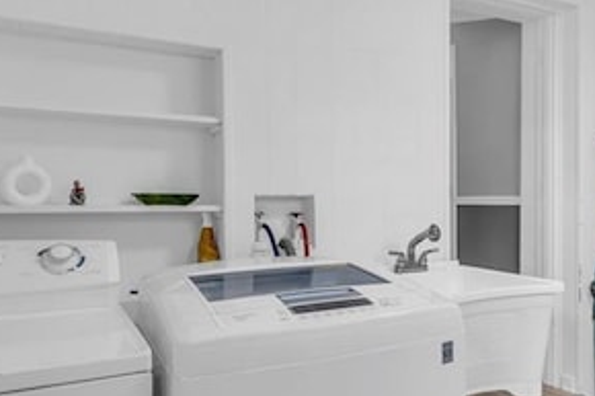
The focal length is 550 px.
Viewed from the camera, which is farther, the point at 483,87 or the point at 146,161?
the point at 483,87

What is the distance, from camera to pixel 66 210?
65.4 inches

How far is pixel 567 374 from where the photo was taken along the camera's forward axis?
8.79ft

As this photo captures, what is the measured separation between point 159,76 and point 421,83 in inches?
40.7

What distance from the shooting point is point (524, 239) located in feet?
9.37

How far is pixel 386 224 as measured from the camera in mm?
2183

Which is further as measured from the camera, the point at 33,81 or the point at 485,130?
the point at 485,130

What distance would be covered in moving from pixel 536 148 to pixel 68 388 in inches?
99.2

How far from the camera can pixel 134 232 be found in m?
1.87

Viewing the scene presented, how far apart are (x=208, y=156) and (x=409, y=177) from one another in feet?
2.64

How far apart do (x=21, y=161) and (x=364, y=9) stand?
131 cm

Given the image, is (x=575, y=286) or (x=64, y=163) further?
(x=575, y=286)

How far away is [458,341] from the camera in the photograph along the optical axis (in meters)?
1.22

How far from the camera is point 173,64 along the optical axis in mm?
1957

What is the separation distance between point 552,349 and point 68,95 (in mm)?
2474

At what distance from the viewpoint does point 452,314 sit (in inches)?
48.0

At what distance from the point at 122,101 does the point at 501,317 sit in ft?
4.61

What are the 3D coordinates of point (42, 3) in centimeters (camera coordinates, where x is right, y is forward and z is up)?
(-73, 172, 57)

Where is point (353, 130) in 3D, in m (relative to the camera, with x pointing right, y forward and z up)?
(0.23, 2.13, 0.26)

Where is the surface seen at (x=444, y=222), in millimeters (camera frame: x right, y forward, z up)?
(639, 2301, -107)

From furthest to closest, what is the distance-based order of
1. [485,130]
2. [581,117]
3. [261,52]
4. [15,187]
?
[485,130] → [581,117] → [261,52] → [15,187]

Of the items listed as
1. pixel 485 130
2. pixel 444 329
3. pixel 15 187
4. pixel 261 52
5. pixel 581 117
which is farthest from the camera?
pixel 485 130

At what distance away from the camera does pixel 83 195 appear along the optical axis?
1768 millimetres
